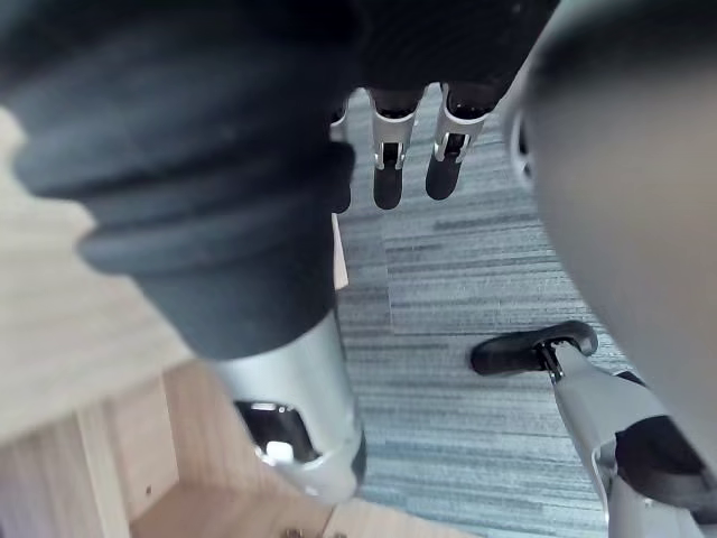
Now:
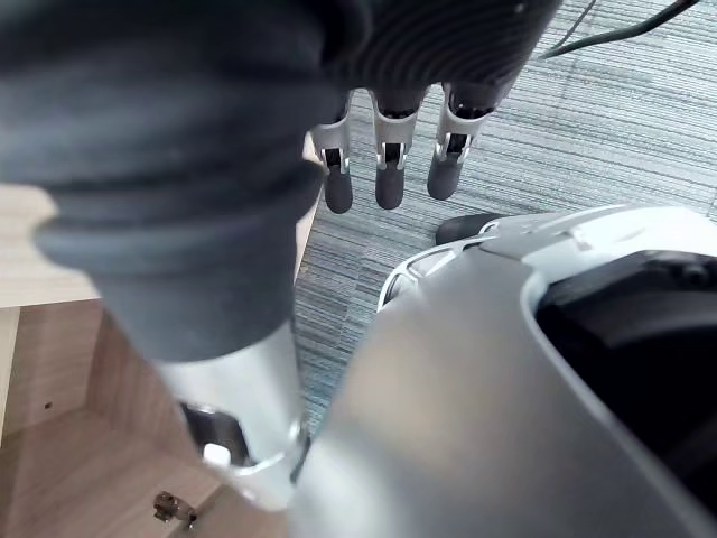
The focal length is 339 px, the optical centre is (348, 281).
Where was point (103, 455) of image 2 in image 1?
[216, 518]
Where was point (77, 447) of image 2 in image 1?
[189, 519]
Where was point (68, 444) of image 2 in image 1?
[180, 519]
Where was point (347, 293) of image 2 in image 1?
[380, 279]
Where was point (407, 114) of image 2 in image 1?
on the gripper
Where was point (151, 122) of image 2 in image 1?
on the gripper
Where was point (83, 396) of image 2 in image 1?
[176, 471]
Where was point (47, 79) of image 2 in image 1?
on the gripper
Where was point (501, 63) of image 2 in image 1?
on the gripper
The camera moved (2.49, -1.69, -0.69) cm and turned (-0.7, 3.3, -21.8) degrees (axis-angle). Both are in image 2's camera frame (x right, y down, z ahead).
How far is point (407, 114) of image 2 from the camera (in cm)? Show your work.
Match in image 1: it moves with the camera, so can't triangulate
Estimated depth ≈ 14.5 cm
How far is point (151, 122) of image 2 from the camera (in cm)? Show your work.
Match in image 1: it moves with the camera, so can't triangulate
Estimated depth ≈ 4.4 cm
